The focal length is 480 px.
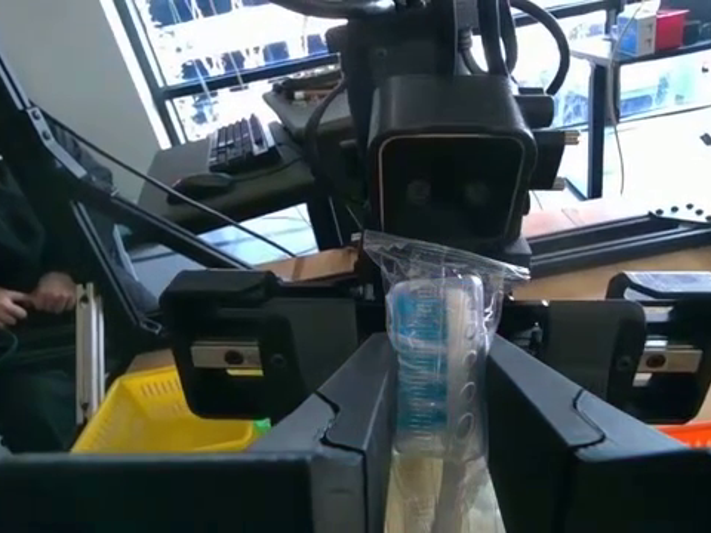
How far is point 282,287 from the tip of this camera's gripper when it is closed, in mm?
66

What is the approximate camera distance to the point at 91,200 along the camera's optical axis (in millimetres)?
513

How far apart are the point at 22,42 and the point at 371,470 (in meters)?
3.69

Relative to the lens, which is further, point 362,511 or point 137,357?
point 137,357

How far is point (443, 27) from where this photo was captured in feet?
0.57

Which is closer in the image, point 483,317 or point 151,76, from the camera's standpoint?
point 483,317

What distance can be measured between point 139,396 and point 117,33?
3153 millimetres

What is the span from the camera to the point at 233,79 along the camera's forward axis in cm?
327.2

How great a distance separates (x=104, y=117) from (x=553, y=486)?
3.58 meters

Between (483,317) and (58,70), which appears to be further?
(58,70)

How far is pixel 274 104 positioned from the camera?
120.1 centimetres

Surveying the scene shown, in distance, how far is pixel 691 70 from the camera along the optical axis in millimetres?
2974

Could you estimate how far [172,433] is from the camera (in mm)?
477

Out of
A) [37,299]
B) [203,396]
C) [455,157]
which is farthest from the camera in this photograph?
[37,299]

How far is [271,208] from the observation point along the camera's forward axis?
0.89 meters

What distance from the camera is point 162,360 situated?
0.58 m

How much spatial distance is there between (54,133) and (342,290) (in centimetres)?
49.2

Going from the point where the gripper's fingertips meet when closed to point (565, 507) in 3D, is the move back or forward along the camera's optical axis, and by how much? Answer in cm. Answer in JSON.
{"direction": "back", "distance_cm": 4.9}

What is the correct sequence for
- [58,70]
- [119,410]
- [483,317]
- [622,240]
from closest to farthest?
1. [483,317]
2. [119,410]
3. [622,240]
4. [58,70]

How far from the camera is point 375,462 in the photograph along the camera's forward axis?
2.70 inches

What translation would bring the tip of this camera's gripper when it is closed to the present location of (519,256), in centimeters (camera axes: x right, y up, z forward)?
(3.6, 2.2, 4.8)

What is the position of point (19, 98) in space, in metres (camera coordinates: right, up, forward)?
(-0.312, 0.157, 0.468)

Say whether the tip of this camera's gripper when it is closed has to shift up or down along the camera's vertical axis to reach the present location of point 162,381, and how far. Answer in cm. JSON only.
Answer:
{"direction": "down", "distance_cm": 9.2}

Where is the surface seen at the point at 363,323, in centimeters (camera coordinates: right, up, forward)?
(0.3, -1.7, 14.7)

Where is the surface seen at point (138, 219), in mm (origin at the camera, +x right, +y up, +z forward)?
(-228, 49, 523)

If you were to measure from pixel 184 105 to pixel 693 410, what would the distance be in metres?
3.59

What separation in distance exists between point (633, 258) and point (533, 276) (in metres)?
0.12
